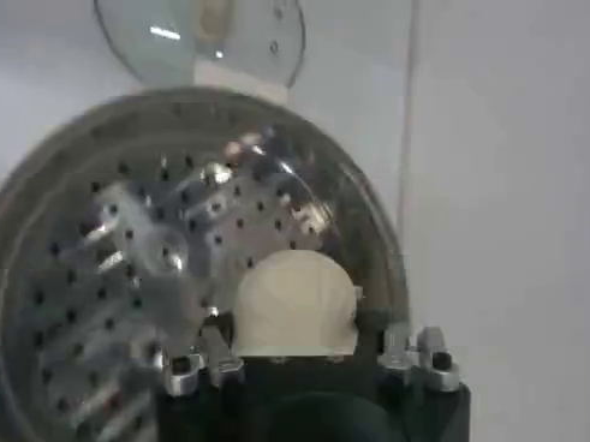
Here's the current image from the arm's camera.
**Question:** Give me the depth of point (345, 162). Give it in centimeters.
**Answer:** 31.0 cm from the camera.

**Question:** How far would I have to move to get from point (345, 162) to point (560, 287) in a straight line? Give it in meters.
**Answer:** Around 0.247 m, point to point.

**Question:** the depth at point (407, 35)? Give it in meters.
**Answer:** 0.682 m or so.

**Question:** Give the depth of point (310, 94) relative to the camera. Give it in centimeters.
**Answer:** That's 57.5 cm.

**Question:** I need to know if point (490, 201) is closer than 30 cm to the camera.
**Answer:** no

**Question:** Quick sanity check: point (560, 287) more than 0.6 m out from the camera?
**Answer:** no

